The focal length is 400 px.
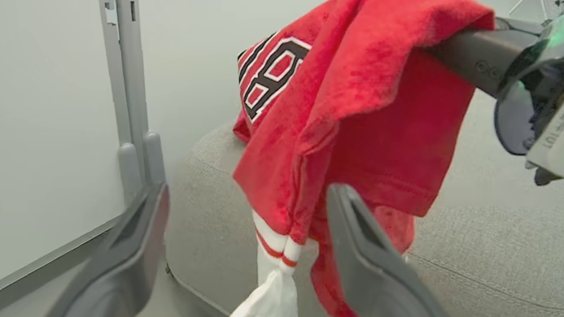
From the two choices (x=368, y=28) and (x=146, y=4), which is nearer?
(x=368, y=28)

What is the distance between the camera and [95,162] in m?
0.72

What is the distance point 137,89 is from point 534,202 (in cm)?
66.2

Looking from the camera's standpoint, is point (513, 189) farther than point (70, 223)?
No

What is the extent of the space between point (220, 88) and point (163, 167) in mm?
245

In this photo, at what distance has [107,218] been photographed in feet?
2.57

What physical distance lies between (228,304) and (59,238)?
1.228 ft

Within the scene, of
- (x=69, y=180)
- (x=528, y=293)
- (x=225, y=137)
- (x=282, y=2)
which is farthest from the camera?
(x=282, y=2)

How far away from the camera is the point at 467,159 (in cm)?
53.3

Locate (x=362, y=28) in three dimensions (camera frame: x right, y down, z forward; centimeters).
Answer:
(3.5, -5.7, 18.3)

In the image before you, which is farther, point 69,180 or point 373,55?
point 69,180

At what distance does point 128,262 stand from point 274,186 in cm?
13.9

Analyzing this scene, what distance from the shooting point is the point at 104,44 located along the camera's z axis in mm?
673

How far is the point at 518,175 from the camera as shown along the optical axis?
1.686ft

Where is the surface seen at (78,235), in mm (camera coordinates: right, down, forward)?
(-399, 151, 736)

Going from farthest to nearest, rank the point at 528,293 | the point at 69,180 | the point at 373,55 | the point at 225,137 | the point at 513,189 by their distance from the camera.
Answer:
the point at 69,180 > the point at 225,137 > the point at 513,189 > the point at 528,293 > the point at 373,55

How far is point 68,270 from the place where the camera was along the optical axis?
73.7 cm

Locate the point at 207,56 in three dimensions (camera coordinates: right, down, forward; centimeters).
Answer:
(-16.8, -23.3, 90.1)

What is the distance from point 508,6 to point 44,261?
13.226 ft

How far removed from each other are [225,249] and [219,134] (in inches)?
6.94

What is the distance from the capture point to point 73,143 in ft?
2.21

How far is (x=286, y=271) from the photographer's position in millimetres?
209

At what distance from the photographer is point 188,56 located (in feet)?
2.80
